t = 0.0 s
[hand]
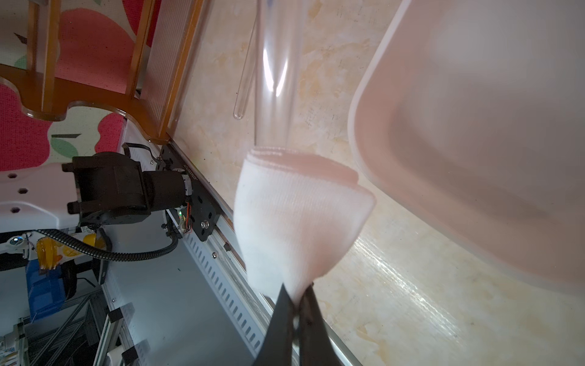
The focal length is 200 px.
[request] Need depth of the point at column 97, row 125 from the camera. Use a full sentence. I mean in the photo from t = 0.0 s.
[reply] The point at column 97, row 125 lies at roughly 503 millimeters from the camera.
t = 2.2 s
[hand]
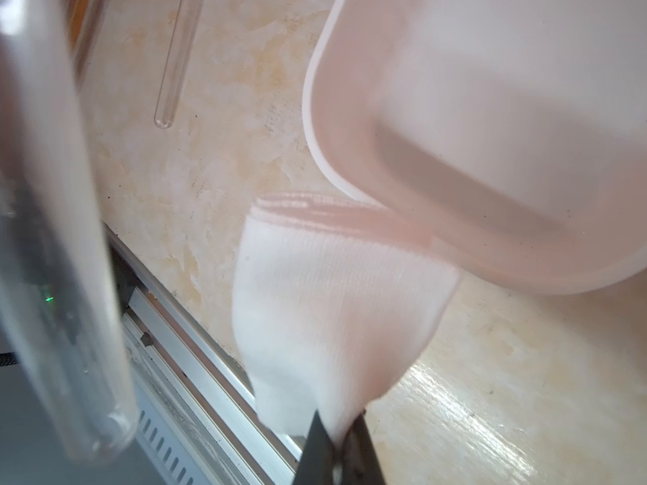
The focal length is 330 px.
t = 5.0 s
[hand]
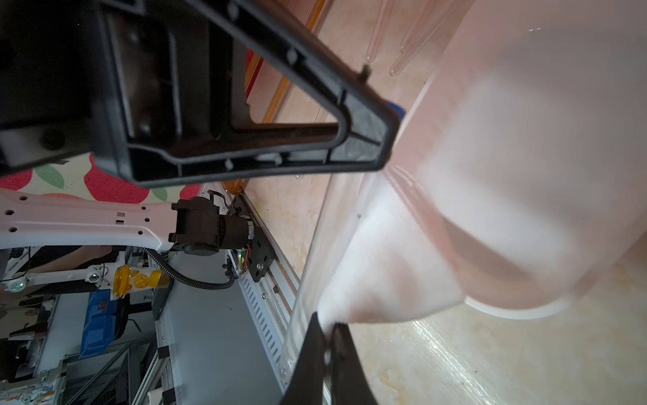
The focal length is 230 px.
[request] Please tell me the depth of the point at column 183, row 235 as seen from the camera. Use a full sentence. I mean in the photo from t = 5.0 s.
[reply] The point at column 183, row 235 appears at a camera distance of 353 millimeters.
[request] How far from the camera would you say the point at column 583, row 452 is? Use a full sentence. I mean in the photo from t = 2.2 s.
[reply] By my estimate, the point at column 583, row 452 is 169 millimeters from the camera.
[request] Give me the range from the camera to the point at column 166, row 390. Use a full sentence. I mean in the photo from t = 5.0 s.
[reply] The point at column 166, row 390 sits 614 millimeters from the camera.
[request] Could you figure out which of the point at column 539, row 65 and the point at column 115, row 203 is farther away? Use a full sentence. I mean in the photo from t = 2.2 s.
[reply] For the point at column 539, row 65 versus the point at column 115, row 203, the deeper object is the point at column 115, row 203.
